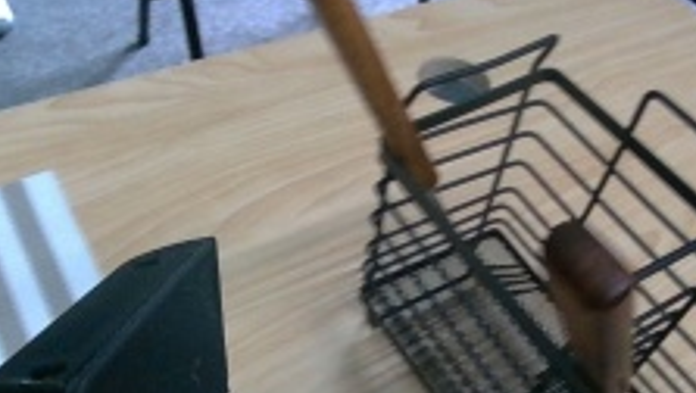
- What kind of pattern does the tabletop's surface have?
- Light wood grain
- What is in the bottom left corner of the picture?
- It is a solid black angular object, likely part of the gripper.
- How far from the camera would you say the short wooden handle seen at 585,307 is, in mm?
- 106 millimetres
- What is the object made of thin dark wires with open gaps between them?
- It is a wire basket.
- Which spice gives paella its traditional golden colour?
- Saffron
